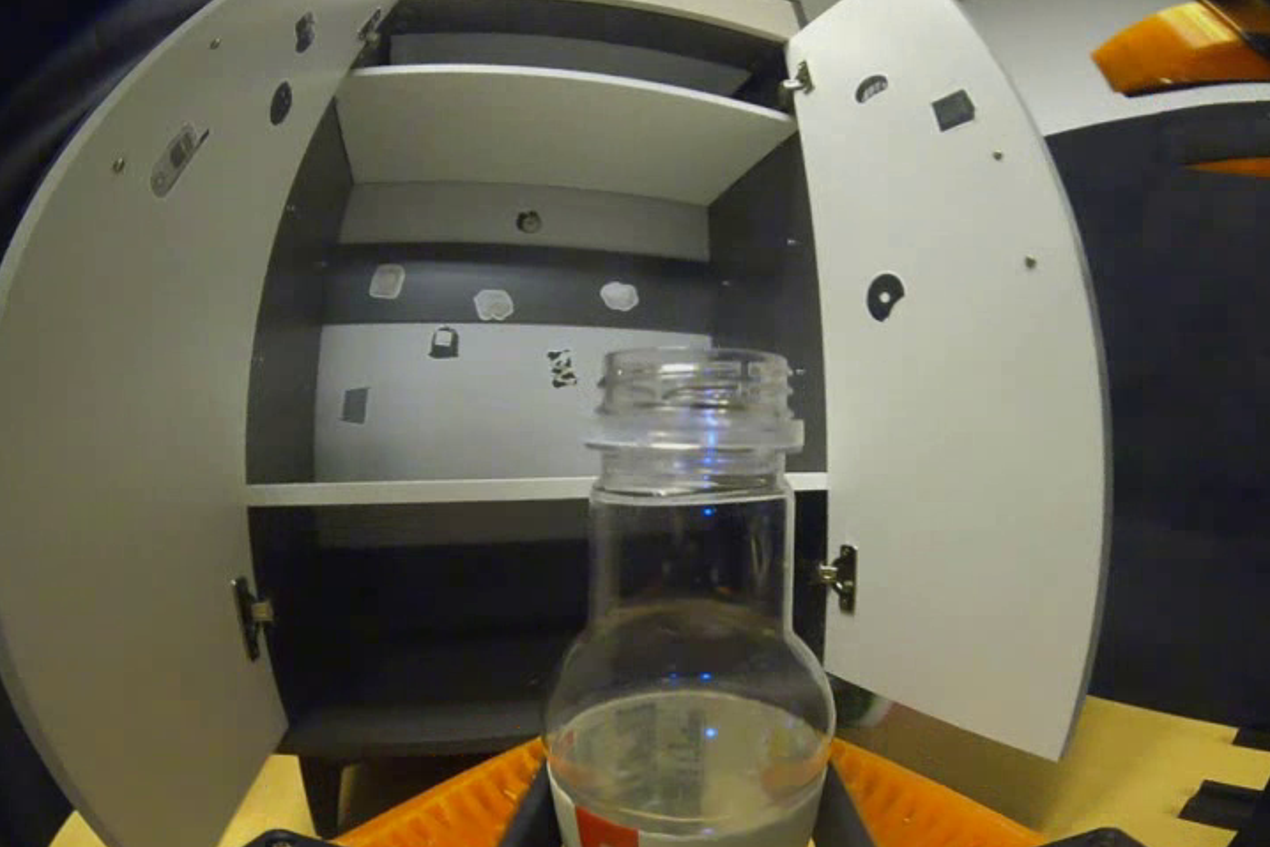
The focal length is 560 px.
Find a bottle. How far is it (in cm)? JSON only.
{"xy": [685, 724], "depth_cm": 9.5}
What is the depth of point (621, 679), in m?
0.099
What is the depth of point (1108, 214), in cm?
84.0
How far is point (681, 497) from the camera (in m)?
0.095
